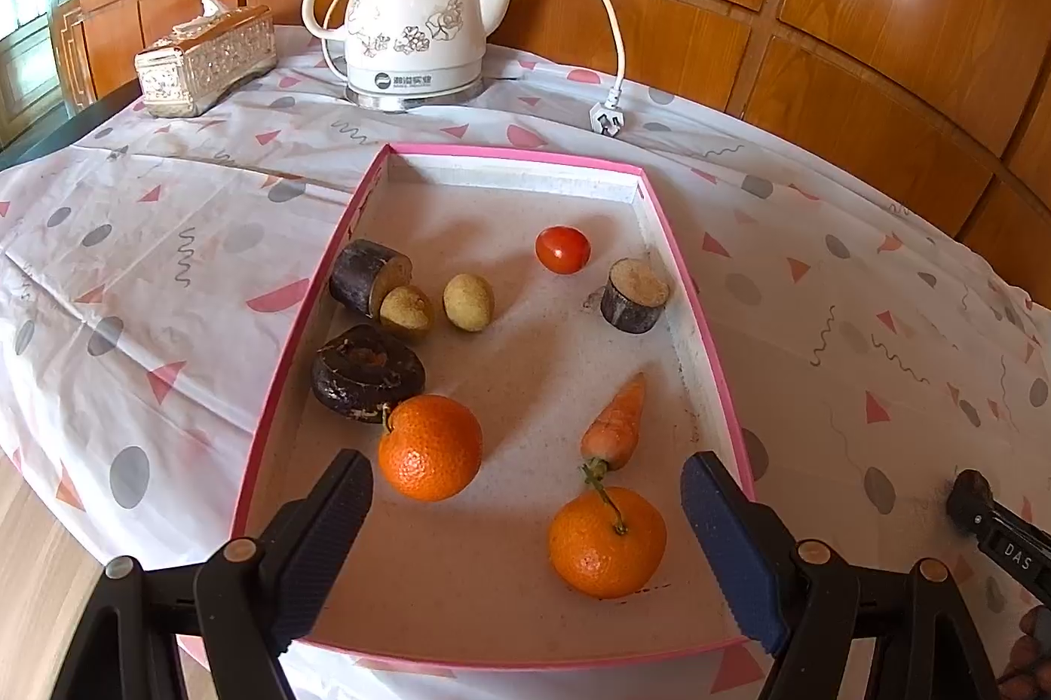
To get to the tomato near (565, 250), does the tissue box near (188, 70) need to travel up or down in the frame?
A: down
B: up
A: down
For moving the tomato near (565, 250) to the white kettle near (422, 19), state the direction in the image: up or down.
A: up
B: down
A: up
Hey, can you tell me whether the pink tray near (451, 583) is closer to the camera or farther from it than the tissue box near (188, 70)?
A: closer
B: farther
A: closer
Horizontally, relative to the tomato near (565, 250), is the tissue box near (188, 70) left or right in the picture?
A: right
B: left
B: left
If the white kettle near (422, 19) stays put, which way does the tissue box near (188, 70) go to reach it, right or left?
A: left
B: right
B: right
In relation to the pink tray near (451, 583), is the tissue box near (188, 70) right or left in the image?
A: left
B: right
A: left
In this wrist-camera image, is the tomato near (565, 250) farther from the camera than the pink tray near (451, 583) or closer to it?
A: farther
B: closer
A: farther
